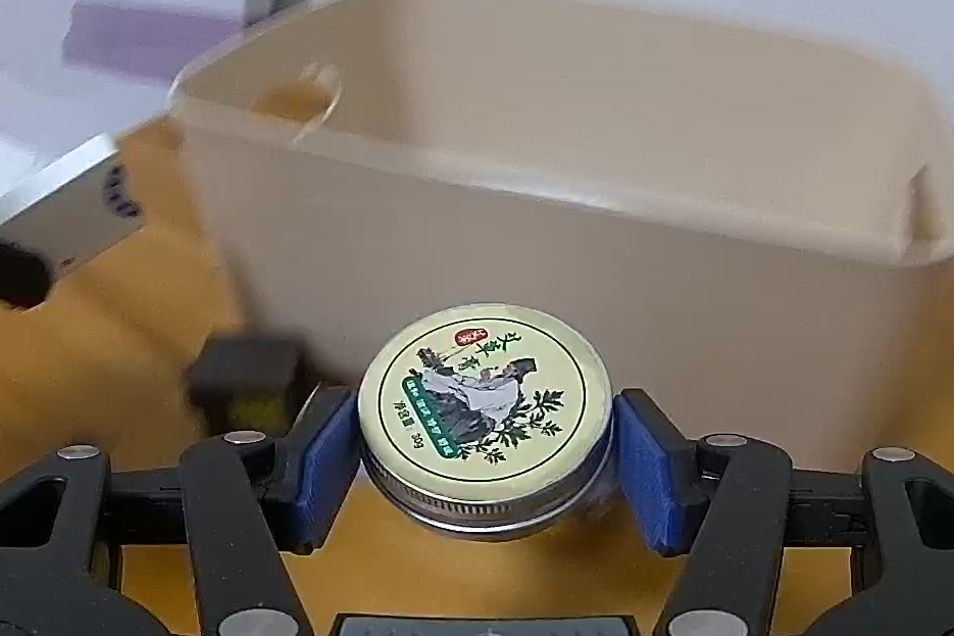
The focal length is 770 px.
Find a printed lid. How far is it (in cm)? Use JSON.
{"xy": [486, 408], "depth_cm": 12.4}
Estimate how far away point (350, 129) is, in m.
0.41
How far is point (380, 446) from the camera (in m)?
0.12
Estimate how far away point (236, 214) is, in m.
0.27
